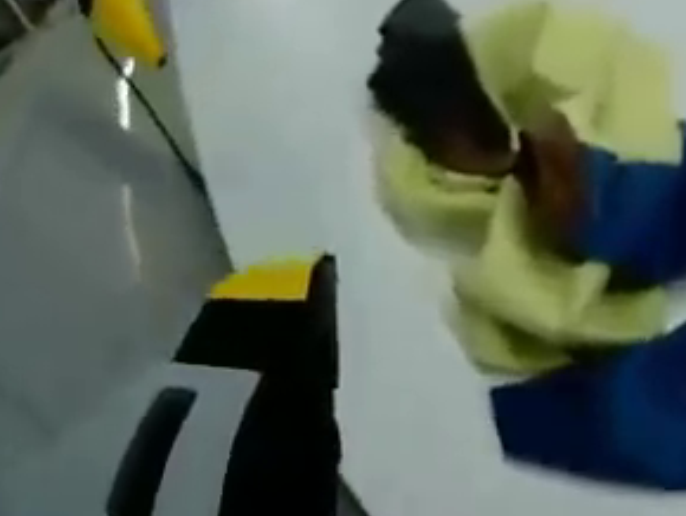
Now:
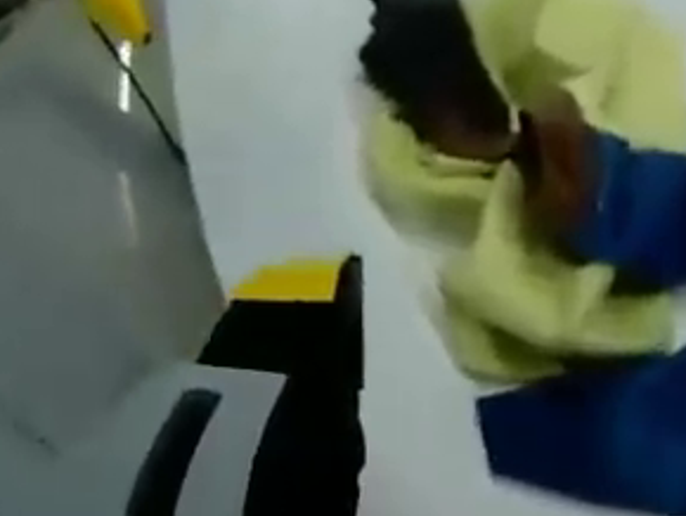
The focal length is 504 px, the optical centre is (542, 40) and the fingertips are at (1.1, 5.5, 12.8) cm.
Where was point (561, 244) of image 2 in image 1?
[561, 247]
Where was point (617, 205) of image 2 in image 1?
[609, 211]
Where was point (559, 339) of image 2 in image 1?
[563, 332]
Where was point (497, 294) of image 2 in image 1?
[508, 294]
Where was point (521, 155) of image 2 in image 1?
[521, 170]
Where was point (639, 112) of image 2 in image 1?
[628, 127]
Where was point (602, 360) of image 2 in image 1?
[603, 350]
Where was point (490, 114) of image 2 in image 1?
[492, 134]
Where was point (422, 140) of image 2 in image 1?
[431, 161]
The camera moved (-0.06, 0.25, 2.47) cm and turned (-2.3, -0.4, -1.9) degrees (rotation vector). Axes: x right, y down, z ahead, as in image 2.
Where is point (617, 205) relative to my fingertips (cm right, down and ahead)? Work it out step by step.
Same point in image 1: (609, 211)
Lens distortion: small
With the camera's turn undone = (609, 211) rotated by (2.3, 0.4, 1.9) degrees = (606, 191)
Disparity in y = 191 − 205 = -14 px
Pixels from centre = 191 − 40 = 151 px
Depth = (focal length × move down − pixels from centre × move ahead) ÷ disparity = (504 × 0.25 − 151 × 2.47) ÷ (-14) = (126 − 372.97) ÷ (-14) = -246.97 ÷ (-14) = 17.6 cm
Right of the camera ≈ 2.8 cm
Down from the camera ≈ 6.1 cm
Offset = (right, down, depth) − fingertips = (2.8, 6.1, 17.6) − (1.1, 5.5, 12.8) = (1.7, 0.6, 4.8) cm
Would closing now pinch that exact spot? no
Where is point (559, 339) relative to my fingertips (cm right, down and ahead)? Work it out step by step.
Same point in image 1: (563, 332)
Lens distortion: large, but it has little effect on this depth
With the camera's turn undone = (563, 332) rotated by (2.3, 0.4, 1.9) degrees = (557, 306)
Disparity in y = 306 − 339 = -33 px
Pixels from centre = 306 − 40 = 266 px
Depth = (focal length × move down − pixels from centre × move ahead) ÷ disparity = (504 × 0.25 − 266 × 2.47) ÷ (-33) = (126 − 657.02) ÷ (-33) = -531.02 ÷ (-33) = 16.1 cm
Right of the camera ≈ 0.6 cm
Down from the camera ≈ 11.0 cm
Offset = (right, down, depth) − fingertips = (0.6, 11.0, 16.1) − (1.1, 5.5, 12.8) = (-0.5, 5.5, 3.3) cm
Would closing now pinch that exact spot? no
